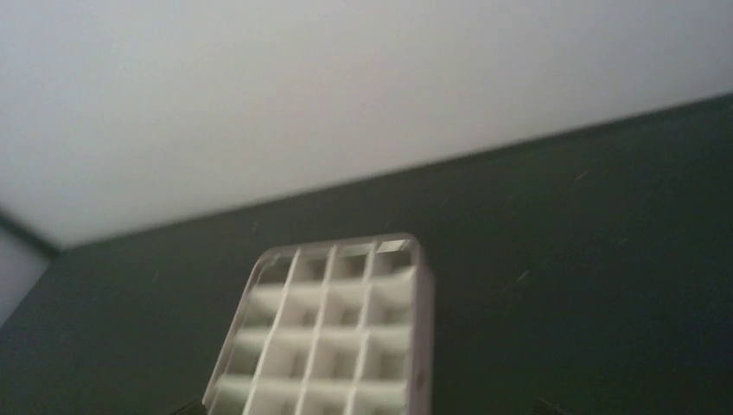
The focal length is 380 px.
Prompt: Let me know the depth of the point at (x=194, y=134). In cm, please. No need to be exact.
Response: About 51 cm from the camera.

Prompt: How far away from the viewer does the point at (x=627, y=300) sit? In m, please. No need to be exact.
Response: I'd estimate 0.29 m.

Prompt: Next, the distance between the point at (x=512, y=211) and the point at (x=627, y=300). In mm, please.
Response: It comes to 132 mm.

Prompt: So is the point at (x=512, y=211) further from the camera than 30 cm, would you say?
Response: Yes.

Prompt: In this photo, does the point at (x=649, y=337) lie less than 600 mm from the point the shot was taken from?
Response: Yes.

